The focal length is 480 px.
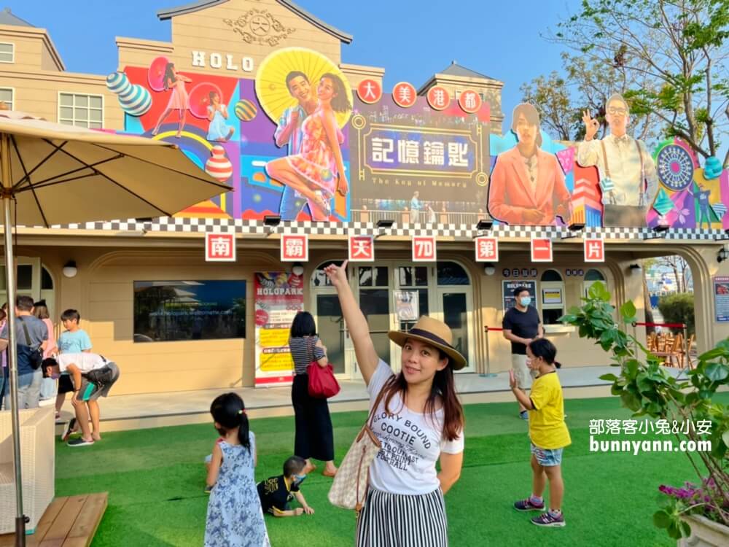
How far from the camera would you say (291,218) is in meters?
7.83

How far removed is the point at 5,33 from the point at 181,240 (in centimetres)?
668

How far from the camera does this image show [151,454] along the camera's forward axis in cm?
482

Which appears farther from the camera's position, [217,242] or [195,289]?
[195,289]

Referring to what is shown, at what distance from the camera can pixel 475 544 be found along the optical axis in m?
2.87

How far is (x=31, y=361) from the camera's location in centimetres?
460

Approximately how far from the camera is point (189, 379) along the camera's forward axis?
27.6ft

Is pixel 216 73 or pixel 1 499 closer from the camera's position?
pixel 1 499

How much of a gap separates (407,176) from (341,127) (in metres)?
1.43

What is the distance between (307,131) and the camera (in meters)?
7.98

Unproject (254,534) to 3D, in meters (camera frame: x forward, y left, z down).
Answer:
(2.41, 0.55, 1.30)

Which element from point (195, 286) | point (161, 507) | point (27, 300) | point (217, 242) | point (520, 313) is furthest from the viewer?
point (195, 286)

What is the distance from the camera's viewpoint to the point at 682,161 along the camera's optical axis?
386 inches

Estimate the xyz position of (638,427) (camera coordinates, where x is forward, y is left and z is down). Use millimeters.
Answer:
(5391, -3062, 1716)

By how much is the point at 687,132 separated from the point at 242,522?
15.4 meters

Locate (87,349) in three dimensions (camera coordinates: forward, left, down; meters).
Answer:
(5.26, 3.03, 0.83)

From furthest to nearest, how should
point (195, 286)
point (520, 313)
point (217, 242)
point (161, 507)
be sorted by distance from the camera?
point (195, 286) → point (217, 242) → point (520, 313) → point (161, 507)

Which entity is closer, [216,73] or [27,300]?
[27,300]

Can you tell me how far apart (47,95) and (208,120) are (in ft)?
9.72

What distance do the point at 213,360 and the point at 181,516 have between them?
5.43 metres

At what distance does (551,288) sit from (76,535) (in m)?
9.63

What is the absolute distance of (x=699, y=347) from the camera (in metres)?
10.1

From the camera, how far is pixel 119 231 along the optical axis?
270 inches
